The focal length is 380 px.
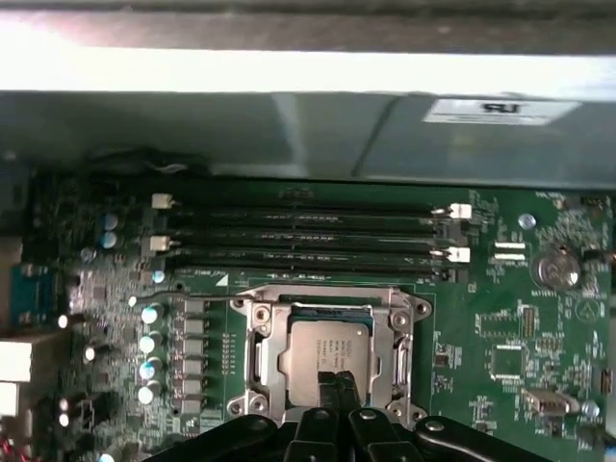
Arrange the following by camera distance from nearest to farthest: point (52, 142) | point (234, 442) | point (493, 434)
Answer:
point (234, 442)
point (52, 142)
point (493, 434)

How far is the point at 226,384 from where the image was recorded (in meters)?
0.198

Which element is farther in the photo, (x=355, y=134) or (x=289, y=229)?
(x=289, y=229)

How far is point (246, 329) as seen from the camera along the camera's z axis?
19.7 cm

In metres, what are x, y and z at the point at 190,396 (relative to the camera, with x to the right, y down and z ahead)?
(-0.060, 0.082, 0.193)

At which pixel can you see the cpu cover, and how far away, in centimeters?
[262,357], 19.0 centimeters

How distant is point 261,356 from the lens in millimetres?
191

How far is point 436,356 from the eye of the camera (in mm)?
195

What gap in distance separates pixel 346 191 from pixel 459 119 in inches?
4.05

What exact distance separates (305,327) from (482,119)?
128 mm

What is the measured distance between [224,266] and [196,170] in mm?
51

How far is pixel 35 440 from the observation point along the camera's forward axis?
0.620 ft

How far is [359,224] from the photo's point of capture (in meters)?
0.194

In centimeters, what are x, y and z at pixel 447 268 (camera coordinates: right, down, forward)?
(6.7, 1.6, 18.4)

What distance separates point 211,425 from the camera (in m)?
0.199

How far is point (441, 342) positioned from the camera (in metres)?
0.195

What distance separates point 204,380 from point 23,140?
135 mm

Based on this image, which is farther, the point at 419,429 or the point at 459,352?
the point at 459,352
